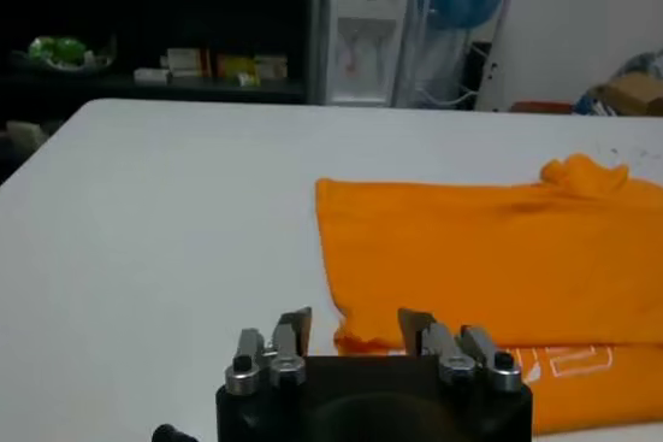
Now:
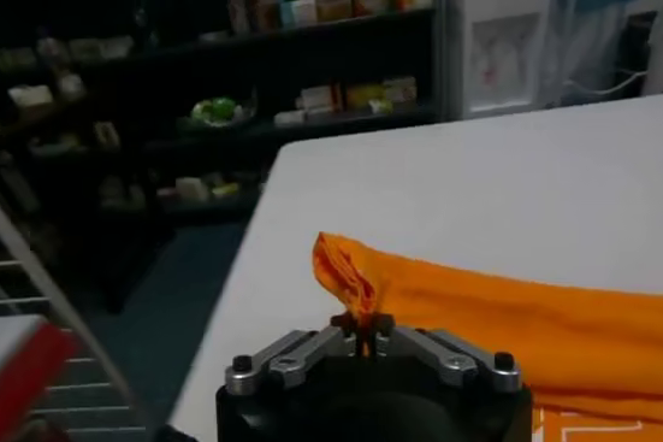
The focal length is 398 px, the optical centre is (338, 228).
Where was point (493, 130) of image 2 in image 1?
[292, 117]
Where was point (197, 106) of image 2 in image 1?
[37, 42]
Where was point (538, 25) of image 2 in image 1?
[395, 32]
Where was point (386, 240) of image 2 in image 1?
[147, 199]
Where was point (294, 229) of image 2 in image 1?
[63, 181]
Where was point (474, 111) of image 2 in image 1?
[336, 100]
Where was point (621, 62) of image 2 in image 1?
[463, 80]
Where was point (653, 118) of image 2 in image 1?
[415, 127]
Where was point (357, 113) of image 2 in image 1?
[226, 83]
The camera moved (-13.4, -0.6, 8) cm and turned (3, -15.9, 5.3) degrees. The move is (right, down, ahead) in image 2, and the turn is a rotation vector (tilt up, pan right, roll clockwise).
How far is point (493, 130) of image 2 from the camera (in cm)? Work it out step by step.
In image 1: (292, 117)
Lens distortion: small
Corrected for the turn = (292, 117) rotated by (-3, 15.9, -5.3) degrees = (394, 138)
Disparity in x = 394 − 493 = -99 px
Pixels from centre = 394 − 338 = 56 px
Depth = (focal length × move right − pixels from centre × move ahead) ÷ disparity = (398 × (-13.4) − 56 × 8) ÷ (-99) = (-5333.2 − 448) ÷ (-99) = -5781.2 ÷ (-99) = 58.4 cm
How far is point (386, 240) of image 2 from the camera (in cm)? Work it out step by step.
In image 1: (147, 199)
Lens distortion: small
Corrected for the turn = (147, 199) rotated by (-3, 15.9, -5.3) degrees = (269, 233)
Disparity in x = 269 − 386 = -117 px
Pixels from centre = 269 − 338 = -69 px
Depth = (focal length × move right − pixels from centre × move ahead) ÷ disparity = (398 × (-13.4) − (-69) × 8) ÷ (-117) = (-5333.2 − (-552)) ÷ (-117) = -4781.2 ÷ (-117) = 40.9 cm
